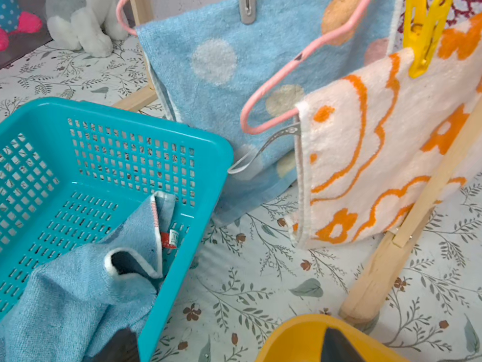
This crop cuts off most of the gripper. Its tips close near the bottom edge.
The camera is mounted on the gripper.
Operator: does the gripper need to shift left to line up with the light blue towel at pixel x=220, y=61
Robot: yes
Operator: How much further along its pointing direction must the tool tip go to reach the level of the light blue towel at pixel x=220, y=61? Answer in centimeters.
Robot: 25 cm ahead.
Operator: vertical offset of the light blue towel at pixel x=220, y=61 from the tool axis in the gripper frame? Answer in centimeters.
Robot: It's 3 cm up in the gripper's frame.
